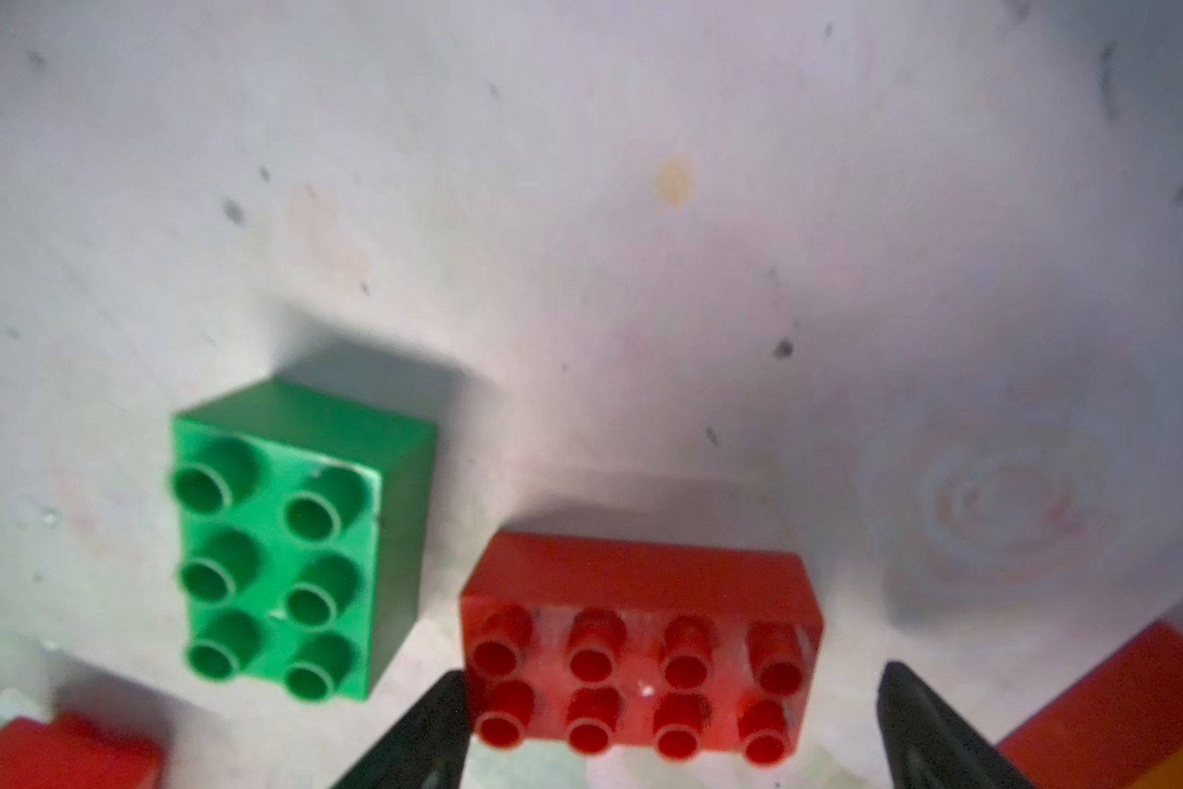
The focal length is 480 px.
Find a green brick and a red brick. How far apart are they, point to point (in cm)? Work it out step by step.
Green brick: at (296, 554), depth ≈ 8.2 cm
Red brick: at (640, 659), depth ≈ 8.8 cm
Difference across the image ≈ 6.2 cm
Depth difference = 8.8 − 8.2 = 0.6 cm
Straight-line distance = √(difference across the image² + depth difference²) = √(6.2² + 0.6²) = 6.2 cm
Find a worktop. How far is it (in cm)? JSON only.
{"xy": [711, 190], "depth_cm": 7.9}
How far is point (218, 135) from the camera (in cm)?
7.7
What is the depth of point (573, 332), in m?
0.087
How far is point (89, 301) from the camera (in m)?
0.087
